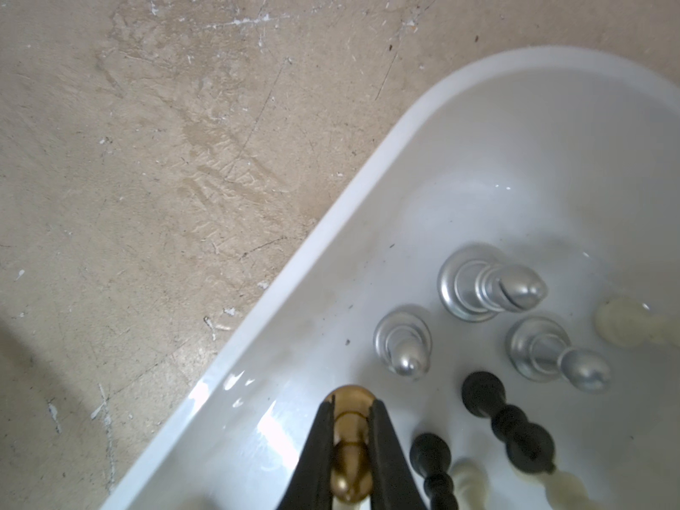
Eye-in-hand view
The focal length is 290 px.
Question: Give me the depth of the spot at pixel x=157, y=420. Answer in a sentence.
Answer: The range from the camera to the spot at pixel x=157, y=420 is 0.143 meters.

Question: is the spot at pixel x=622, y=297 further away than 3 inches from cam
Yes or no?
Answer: Yes

